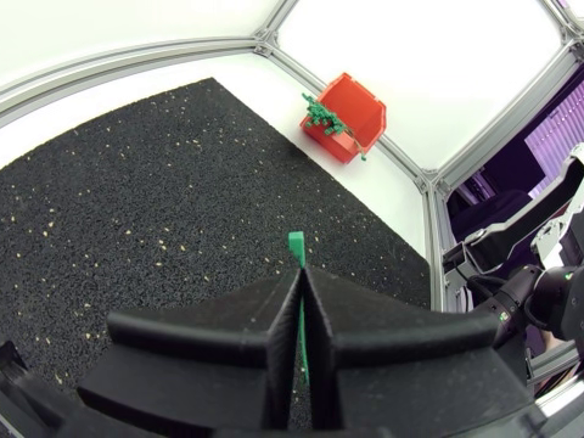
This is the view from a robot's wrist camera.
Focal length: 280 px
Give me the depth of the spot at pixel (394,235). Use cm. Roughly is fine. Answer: 51 centimeters
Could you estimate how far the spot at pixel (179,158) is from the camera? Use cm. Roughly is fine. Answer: 32 centimeters
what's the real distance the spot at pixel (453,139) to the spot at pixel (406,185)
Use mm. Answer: 220 millimeters
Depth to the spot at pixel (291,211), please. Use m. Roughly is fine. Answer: 0.38 meters
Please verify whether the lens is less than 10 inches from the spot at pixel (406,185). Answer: no
